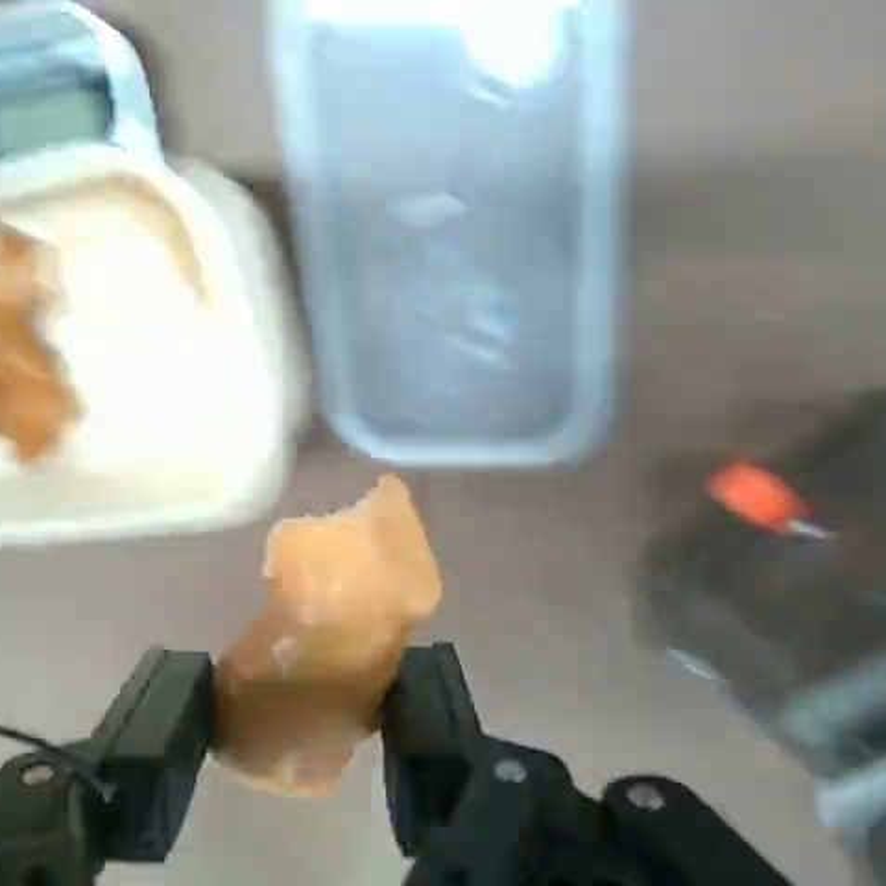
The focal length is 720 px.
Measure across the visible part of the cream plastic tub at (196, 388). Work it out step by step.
Real span ≈ 12.9 cm
Opposite edges: (13, 161), (43, 542)
Apparent span = sqrt((43 - 13)^2 + (542 - 161)^2) = 382 px
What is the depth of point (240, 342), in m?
0.21
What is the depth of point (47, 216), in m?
0.25
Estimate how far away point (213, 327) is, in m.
0.26
